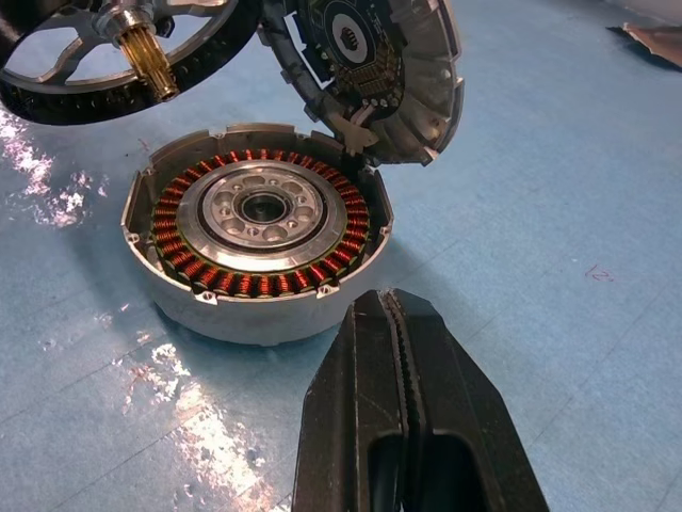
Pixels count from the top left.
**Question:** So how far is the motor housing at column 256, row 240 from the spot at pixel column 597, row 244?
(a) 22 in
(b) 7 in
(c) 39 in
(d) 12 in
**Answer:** b

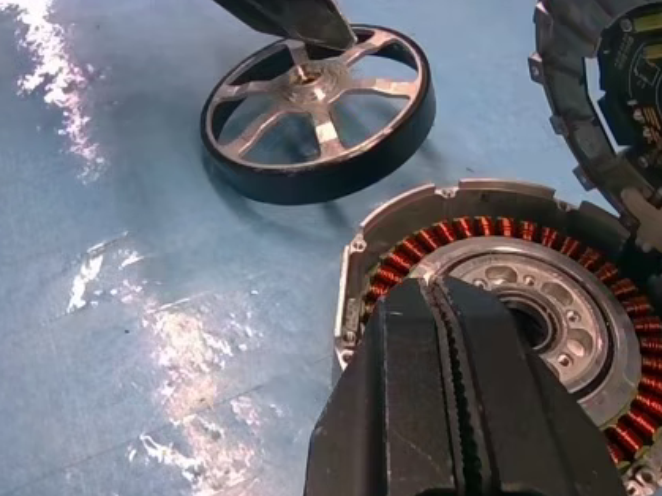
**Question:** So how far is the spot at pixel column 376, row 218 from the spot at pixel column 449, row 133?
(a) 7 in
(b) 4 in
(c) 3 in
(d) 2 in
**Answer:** b

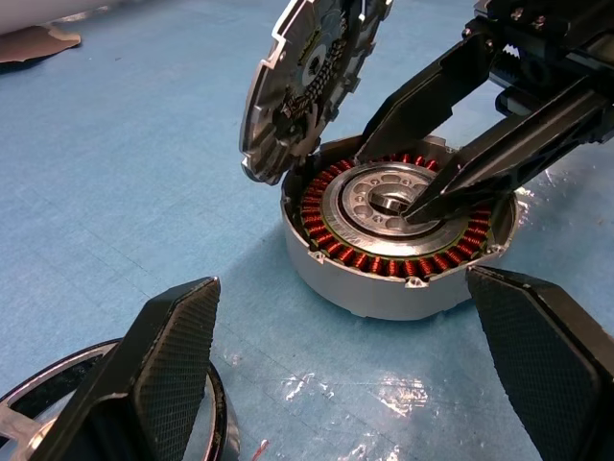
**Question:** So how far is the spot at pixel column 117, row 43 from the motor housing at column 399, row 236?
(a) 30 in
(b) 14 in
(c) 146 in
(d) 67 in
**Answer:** b

